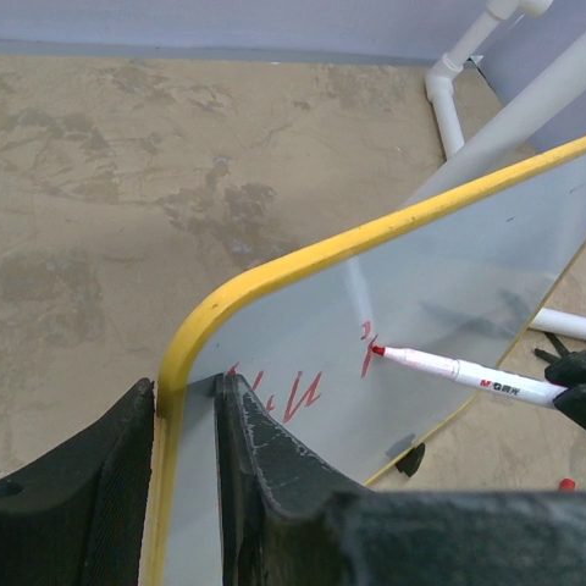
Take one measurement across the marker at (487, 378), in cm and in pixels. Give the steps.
True span ≈ 7.2 cm
Opposite edges: (371, 349), (554, 396)
Span in the image = √((554 − 371)² + (396 − 349)²) = 189 px
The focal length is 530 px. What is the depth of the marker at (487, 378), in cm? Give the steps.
Depth = focal length × true span / span in the image = 530 × 7.2 / 189 = 20.2 cm
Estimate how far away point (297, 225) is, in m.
0.52
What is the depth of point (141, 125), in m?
0.50
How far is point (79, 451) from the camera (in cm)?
8.9
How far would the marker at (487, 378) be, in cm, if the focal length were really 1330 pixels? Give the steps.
Depth = focal length × true span / span in the image = 1330 × 7.2 / 189 = 50.7 cm
